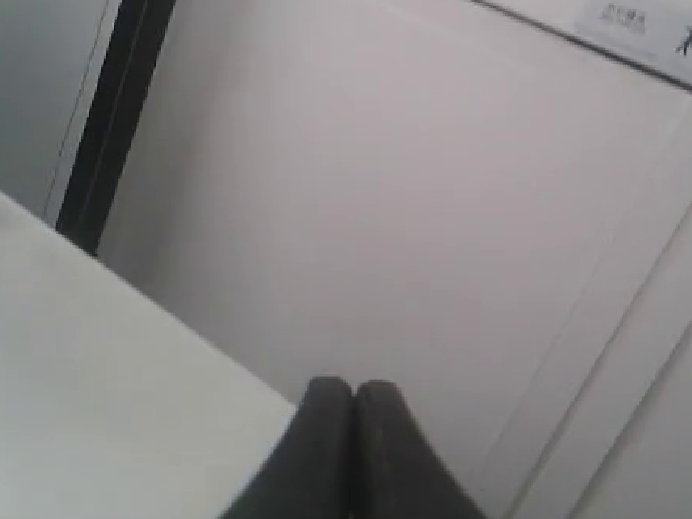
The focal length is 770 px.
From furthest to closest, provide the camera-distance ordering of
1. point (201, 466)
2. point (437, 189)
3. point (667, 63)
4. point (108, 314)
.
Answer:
point (437, 189), point (667, 63), point (108, 314), point (201, 466)

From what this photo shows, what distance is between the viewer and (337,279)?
3.810ft

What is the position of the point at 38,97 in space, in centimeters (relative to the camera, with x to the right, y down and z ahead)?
(-48.8, -25.7, 122.2)

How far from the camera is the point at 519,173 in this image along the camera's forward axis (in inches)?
39.49

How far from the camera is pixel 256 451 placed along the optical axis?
1.956 feet

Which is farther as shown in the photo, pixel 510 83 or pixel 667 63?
pixel 510 83

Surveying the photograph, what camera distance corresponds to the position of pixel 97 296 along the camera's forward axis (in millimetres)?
709

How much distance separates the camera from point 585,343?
0.985m

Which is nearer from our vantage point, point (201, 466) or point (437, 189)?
point (201, 466)

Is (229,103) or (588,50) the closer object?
(588,50)

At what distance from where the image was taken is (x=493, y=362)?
1049 mm

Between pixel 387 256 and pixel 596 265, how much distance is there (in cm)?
29.5

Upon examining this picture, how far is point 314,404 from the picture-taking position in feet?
0.348

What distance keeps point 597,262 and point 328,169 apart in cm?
41.4

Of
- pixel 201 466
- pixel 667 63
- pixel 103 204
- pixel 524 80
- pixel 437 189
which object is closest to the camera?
pixel 201 466

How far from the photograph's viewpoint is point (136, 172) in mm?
1355

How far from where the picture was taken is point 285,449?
9.3cm

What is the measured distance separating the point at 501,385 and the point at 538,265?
0.570 ft

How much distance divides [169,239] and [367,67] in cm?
47.6

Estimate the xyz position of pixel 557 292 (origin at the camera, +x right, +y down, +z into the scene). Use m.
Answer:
(0.273, 0.042, 0.995)

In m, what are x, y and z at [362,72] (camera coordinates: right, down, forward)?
(0.024, -0.270, 1.101)

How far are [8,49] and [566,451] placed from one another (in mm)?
1039

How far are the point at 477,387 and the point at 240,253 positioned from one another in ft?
1.446
